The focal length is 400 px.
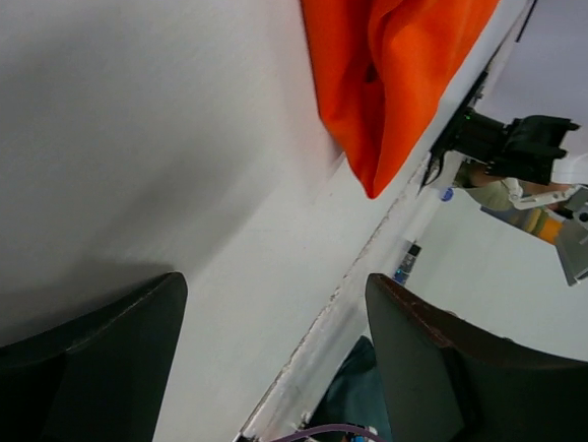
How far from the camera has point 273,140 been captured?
16.2 centimetres

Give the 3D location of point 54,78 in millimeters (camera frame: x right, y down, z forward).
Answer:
(-46, -28, 77)

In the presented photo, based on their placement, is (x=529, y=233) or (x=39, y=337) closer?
(x=39, y=337)

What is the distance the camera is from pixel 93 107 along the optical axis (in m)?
0.086

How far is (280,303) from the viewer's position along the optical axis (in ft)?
0.918

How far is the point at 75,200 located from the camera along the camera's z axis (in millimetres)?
94

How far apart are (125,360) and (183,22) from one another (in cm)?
8.4

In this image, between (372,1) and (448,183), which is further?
(448,183)

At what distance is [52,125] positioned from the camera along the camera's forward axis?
0.080 meters

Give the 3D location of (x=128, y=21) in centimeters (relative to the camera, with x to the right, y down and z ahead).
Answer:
(-3.5, -4.2, 8.4)

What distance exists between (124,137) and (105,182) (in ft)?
0.040

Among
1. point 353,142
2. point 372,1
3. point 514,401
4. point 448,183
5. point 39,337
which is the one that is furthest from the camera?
point 448,183

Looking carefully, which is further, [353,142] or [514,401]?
[353,142]

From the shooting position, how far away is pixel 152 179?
0.370 ft

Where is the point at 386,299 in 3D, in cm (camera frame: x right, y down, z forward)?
(2.8, 2.4, 12.1)

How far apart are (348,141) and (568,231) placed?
1117mm

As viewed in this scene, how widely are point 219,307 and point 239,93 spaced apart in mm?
108

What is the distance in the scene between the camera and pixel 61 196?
0.090 metres

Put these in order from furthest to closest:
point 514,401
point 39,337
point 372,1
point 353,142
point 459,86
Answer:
point 459,86
point 353,142
point 372,1
point 39,337
point 514,401

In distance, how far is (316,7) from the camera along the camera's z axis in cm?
13.5

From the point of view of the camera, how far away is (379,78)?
0.582 feet

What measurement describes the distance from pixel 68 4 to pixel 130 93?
2.3 cm

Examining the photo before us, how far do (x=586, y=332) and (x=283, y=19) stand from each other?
8.875ft
